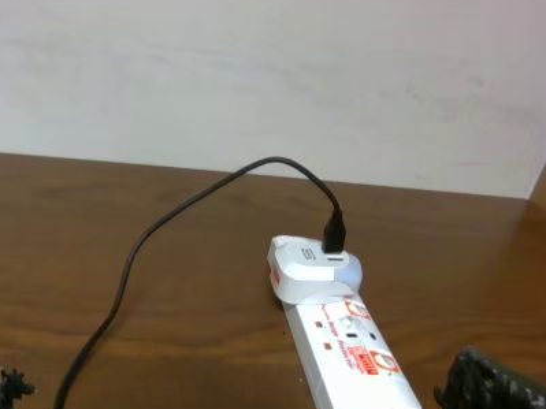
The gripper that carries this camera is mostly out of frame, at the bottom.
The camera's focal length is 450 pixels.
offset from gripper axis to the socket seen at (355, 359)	right: 9.5 centimeters; down: 13.1 centimeters
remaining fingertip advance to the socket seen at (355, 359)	16.9 centimeters
